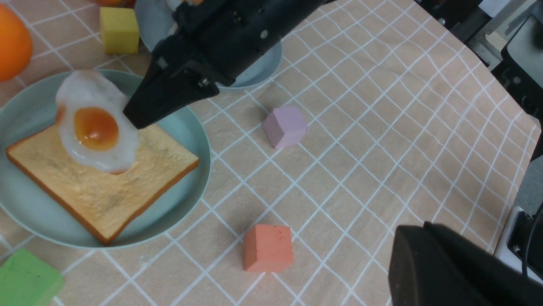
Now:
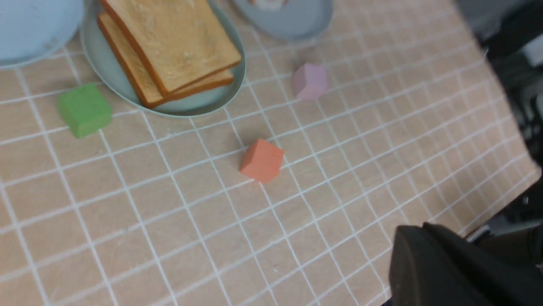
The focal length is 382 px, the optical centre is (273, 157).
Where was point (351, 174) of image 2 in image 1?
[367, 212]
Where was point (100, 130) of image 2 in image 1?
[55, 298]
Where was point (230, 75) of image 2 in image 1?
[194, 156]
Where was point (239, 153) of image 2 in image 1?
[237, 247]
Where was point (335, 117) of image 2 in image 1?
[325, 153]
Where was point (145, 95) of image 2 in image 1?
[99, 230]
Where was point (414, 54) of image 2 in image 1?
[377, 49]
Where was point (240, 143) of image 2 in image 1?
[233, 232]
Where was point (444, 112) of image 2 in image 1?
[430, 100]
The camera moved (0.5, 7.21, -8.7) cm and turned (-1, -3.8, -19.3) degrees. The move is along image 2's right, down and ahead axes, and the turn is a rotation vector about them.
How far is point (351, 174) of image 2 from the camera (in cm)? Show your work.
Match in image 1: (367, 212)
Lens distortion: small
With the camera's turn undone = (367, 212) rotated by (1, 3.8, 19.3) degrees = (371, 239)
Shift in y = 239 - 174 = 65 px
Pixels from centre = 239 - 157 = 82 px
Depth = (focal length · move down - pixels from centre · move ahead) / shift = (382 · 7.21 - 82 · (-8.7)) / 65 = (2754.22 - (-713.4)) / 65 = 3467.62 / 65 = 53.3 cm
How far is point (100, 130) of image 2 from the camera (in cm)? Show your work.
Match in image 1: (55, 298)
Lens distortion: small
With the camera's turn undone = (55, 298) rotated by (1, 3.8, 19.3) degrees = (57, 213)
Shift in y = 213 - 130 = 83 px
Pixels from centre = 213 - 157 = 56 px
Depth = (focal length · move down - pixels from centre · move ahead) / shift = (382 · 7.21 - 56 · (-8.7)) / 83 = (2754.22 - (-487.2)) / 83 = 3241.42 / 83 = 39.1 cm
